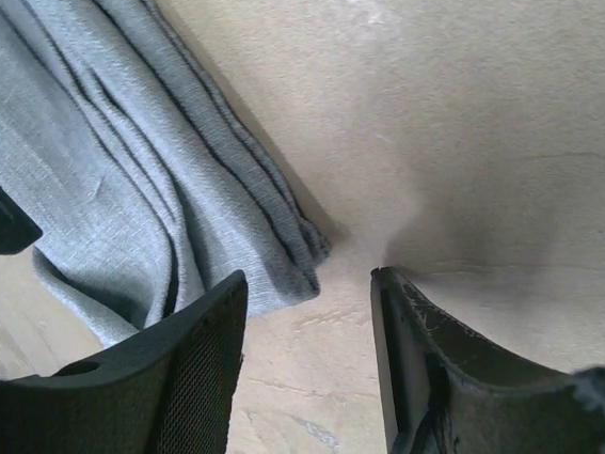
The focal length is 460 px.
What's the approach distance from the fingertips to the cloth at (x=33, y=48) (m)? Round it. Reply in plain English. Still 0.08 m.
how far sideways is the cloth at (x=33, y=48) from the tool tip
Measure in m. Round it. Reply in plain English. Around 0.11 m left.
